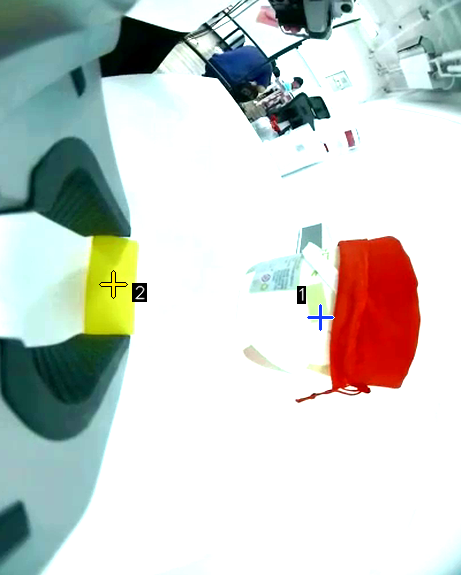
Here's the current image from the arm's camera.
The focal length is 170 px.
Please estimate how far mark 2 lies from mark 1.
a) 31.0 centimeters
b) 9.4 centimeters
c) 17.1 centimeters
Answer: c) 17.1 centimeters
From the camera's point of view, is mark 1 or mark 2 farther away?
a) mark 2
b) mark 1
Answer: b) mark 1
